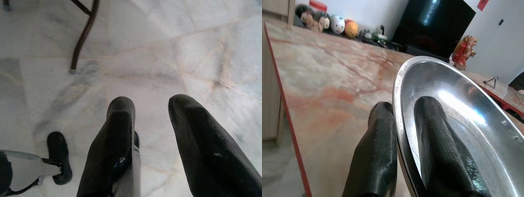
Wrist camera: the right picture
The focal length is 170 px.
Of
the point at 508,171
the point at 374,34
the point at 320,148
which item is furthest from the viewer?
the point at 374,34

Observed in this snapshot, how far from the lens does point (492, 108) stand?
20.8 cm

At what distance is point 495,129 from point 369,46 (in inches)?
23.51

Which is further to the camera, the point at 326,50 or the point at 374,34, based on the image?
the point at 374,34

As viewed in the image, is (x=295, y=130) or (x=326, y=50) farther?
(x=326, y=50)

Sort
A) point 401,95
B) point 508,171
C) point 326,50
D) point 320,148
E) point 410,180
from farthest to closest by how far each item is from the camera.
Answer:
point 326,50, point 320,148, point 508,171, point 401,95, point 410,180

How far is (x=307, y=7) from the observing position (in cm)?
95.3

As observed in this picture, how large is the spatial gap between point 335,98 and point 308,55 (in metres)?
0.175

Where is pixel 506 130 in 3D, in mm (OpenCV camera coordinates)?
(136, 39, 199)

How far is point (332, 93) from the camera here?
31.7cm

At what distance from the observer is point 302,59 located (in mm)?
373

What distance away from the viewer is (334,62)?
1.414ft

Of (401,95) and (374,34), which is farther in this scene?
(374,34)

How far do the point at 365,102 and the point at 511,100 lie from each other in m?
1.116

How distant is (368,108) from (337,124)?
79 millimetres

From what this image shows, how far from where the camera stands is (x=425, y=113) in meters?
0.083

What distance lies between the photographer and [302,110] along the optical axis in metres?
0.251

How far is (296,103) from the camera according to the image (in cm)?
25.9

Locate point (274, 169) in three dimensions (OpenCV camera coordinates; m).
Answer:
(-0.599, 0.359, 0.826)

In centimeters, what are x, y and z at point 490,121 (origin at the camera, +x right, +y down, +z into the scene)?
(12.1, 2.9, 20.6)

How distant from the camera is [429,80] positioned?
17.8 centimetres

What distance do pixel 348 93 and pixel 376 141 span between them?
0.292 meters

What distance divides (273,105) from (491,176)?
0.902 metres
